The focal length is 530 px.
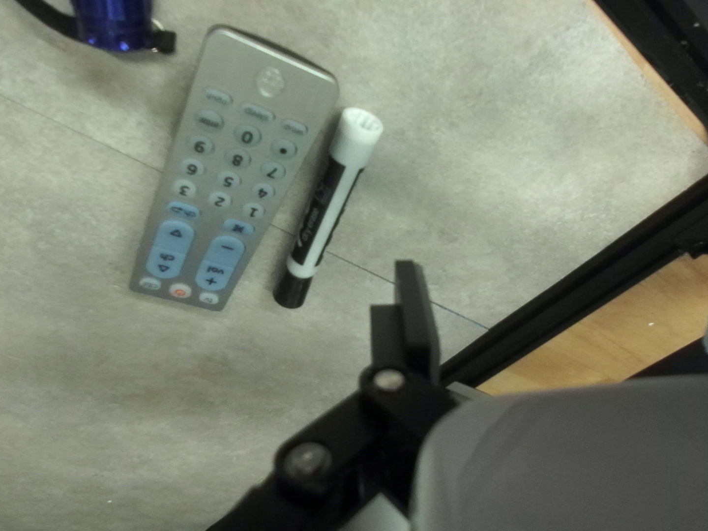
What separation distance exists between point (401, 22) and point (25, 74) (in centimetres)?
14.7

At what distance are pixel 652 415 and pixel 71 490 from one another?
0.529 metres

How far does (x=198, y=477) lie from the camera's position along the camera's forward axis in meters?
0.480

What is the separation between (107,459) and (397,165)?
1.182ft

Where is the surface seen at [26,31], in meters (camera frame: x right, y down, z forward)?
(-0.120, -0.086, 0.200)

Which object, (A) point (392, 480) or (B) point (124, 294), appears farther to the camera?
(B) point (124, 294)

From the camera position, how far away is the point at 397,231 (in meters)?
0.281

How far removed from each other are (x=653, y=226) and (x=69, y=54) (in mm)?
285

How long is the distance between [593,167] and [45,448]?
1.435 feet

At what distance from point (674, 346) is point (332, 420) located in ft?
1.193

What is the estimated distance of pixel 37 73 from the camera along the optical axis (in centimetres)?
21.2

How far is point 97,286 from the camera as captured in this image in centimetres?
29.9

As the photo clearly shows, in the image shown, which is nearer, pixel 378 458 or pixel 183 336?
pixel 378 458

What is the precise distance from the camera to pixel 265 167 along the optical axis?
8.48 inches

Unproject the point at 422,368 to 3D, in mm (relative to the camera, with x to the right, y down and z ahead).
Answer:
(14, 22, 111)

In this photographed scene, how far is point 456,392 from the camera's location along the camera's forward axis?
356 mm

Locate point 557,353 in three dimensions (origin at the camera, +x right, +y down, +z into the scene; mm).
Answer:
(145, 62, 370)

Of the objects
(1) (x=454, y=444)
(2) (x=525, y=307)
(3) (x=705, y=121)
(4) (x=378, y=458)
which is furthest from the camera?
(2) (x=525, y=307)

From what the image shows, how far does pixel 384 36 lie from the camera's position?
20.6cm

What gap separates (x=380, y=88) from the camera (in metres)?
0.221

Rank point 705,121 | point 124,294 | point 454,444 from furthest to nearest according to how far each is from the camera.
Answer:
1. point 124,294
2. point 705,121
3. point 454,444

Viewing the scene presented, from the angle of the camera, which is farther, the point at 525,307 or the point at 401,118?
the point at 525,307

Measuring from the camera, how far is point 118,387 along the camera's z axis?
370 mm
